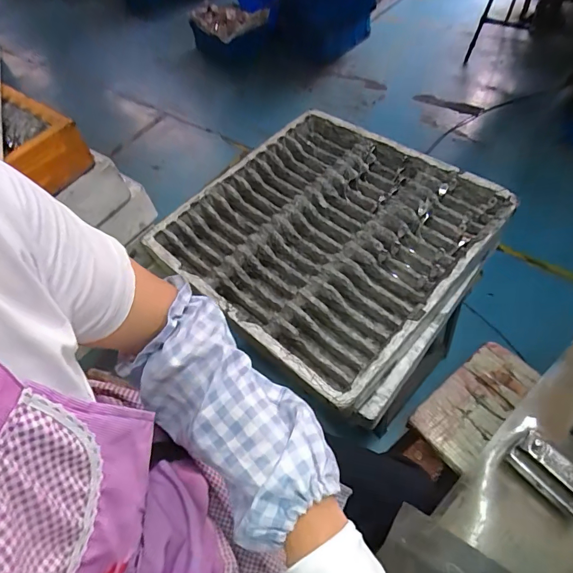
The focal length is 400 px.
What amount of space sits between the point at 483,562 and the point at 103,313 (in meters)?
0.403

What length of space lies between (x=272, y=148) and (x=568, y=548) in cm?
86.6

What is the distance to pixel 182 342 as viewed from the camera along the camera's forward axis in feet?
1.214

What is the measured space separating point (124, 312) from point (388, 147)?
776 millimetres

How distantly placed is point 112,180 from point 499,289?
1.290 metres

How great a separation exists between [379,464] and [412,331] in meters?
0.216

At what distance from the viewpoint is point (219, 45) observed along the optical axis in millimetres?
2319

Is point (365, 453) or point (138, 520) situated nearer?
point (138, 520)

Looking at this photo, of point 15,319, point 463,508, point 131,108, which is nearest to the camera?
point 15,319

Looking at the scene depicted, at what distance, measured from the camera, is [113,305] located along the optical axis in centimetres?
30.8

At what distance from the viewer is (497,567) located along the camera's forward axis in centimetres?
36.6

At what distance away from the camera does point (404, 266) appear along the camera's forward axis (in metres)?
0.757

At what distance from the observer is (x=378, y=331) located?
71.8 cm

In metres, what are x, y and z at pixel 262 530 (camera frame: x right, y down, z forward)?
(-0.018, 0.183, 0.300)

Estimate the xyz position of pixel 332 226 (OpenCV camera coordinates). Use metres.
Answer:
(0.097, -0.129, 0.853)

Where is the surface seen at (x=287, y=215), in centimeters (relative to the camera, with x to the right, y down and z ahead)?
(0.2, -14.9, 84.2)

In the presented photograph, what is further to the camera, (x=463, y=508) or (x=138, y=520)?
(x=463, y=508)

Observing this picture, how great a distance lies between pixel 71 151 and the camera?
648 millimetres

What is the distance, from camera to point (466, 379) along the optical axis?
0.868 metres

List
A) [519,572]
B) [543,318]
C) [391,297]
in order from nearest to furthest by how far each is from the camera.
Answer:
[519,572] < [391,297] < [543,318]

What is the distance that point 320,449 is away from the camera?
34.0 centimetres

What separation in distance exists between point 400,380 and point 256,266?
34.2 cm

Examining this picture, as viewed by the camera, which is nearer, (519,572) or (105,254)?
(105,254)
